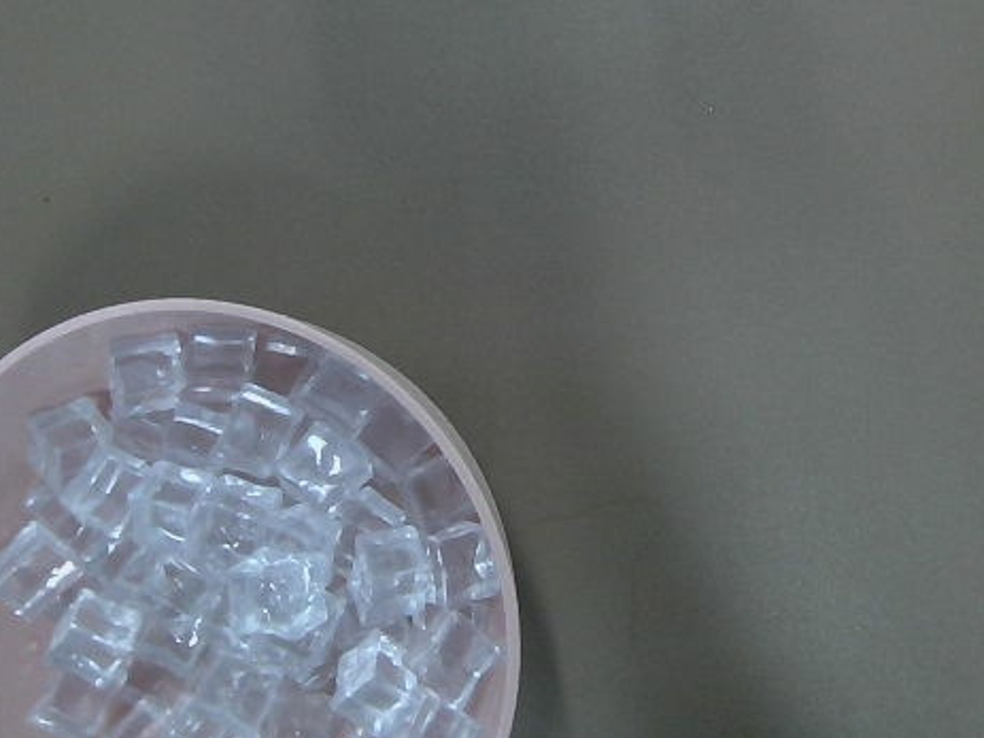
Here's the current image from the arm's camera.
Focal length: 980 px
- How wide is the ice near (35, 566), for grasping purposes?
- About 27 mm.
